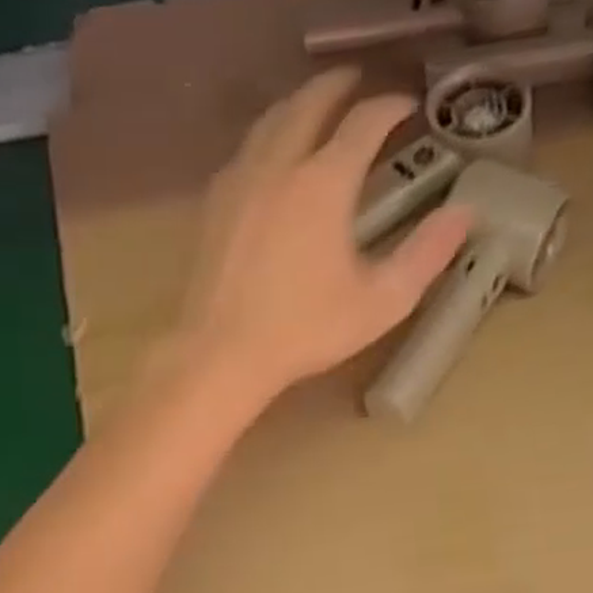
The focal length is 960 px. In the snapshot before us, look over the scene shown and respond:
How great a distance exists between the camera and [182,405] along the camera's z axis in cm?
35.3

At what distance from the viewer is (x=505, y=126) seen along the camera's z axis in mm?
525

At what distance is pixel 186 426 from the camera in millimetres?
350

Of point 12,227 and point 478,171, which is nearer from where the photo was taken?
point 478,171

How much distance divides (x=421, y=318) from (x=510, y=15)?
0.770ft

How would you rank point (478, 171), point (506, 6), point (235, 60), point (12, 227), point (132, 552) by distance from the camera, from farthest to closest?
point (12, 227)
point (235, 60)
point (506, 6)
point (478, 171)
point (132, 552)

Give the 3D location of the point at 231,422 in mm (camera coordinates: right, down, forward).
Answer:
(-24, 47, 357)

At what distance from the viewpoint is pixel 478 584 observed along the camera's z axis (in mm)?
440

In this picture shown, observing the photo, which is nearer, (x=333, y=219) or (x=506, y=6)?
(x=333, y=219)

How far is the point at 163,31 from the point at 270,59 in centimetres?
8.5

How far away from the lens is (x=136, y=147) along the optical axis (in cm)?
61.1

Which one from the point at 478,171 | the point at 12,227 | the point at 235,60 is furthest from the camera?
the point at 12,227

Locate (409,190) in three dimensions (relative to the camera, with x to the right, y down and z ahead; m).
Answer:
(0.060, -0.056, 0.514)

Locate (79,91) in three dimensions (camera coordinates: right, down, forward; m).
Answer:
(-0.144, -0.136, 0.652)

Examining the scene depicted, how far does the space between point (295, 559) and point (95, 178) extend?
27.0 centimetres

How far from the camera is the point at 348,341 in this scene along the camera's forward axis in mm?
381

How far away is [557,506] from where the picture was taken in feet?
1.434

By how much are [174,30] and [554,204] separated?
1.069 feet

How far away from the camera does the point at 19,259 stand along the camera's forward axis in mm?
737

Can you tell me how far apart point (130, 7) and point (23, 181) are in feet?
0.494

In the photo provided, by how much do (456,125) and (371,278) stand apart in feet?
0.581

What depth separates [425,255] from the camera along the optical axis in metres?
0.403

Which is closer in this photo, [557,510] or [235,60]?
[557,510]
